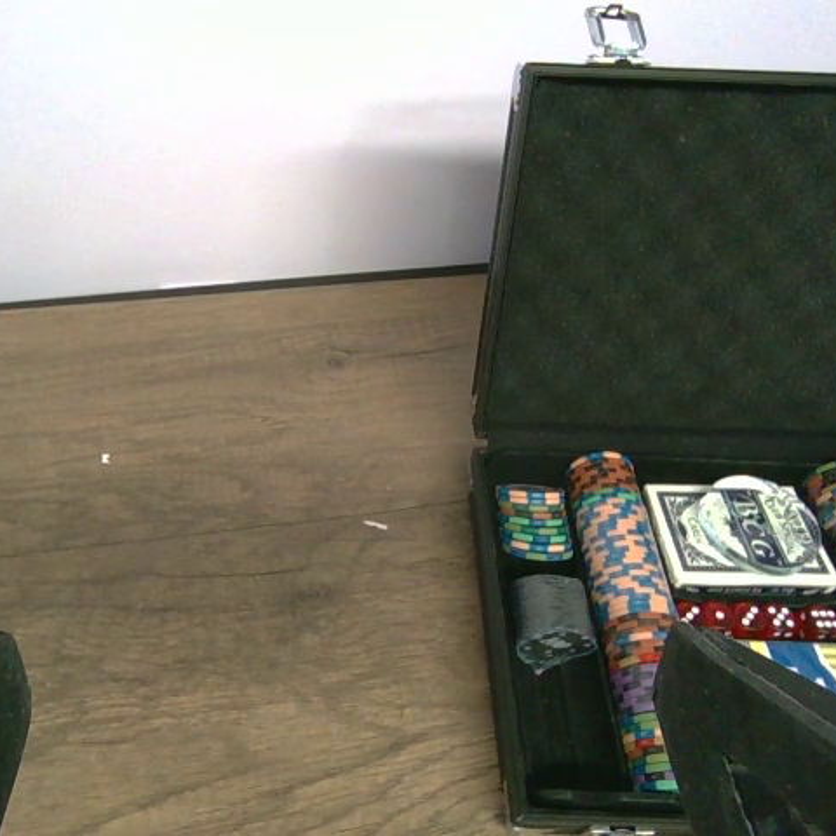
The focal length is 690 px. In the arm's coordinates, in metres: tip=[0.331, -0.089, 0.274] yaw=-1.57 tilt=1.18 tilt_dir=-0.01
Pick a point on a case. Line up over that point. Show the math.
Case: at (697, 244)
Where the gripper would land: below the image
Gap right in the image ≈ 0.194 m
Gap up in the image ≈ 0.278 m
Image right, in the arm's axes = (cos(yaw), sin(yaw)) = (cos(-1.57), sin(-1.57)) = (0.001, -1.000)
Image up, in the arm's axes = (-sin(yaw), cos(yaw)) = (1.000, 0.001)
Move = gap right × image right + gap up × image up = 0.194 × (0.001, -1.000) + 0.278 × (1.000, 0.001) = (0.278, -0.194) m
New position = tip + move = (0.331, -0.089) + (0.278, -0.194) = (0.609, -0.283) m
Distance to move = √(0.278² + (-0.194)²) = 0.339 m
Lined up already (within 0.02 m)? 0.339 ≥ 0.02, so no
